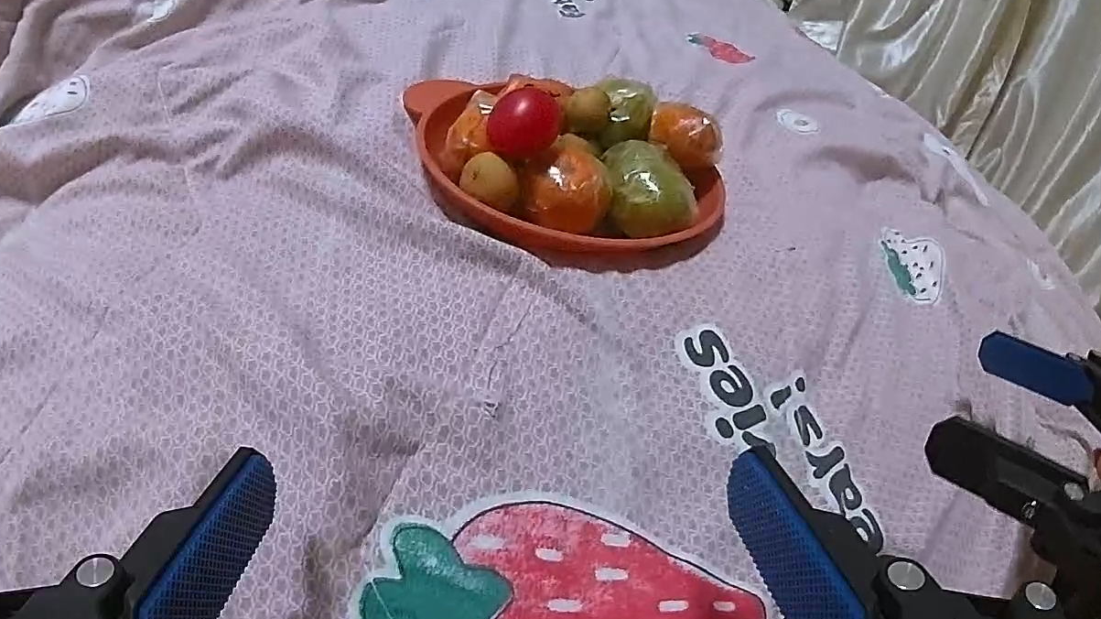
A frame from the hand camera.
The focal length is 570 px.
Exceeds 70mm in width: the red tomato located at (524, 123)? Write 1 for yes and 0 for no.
0

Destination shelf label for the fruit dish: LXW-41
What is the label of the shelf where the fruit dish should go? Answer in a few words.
Shelf LXW-41

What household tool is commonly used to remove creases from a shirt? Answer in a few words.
A clothes iron

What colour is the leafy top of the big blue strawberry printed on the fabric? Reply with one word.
Green, though the strawberry is red.

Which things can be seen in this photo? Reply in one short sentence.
There is a dish of round produce, a printed pink cloth, a shiny pale curtain-like fabric, and black gripper parts with blue pads.

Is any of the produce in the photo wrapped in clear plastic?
Yes, several of the pieces are wrapped in clear plastic.

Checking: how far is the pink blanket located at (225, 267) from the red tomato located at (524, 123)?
130mm.

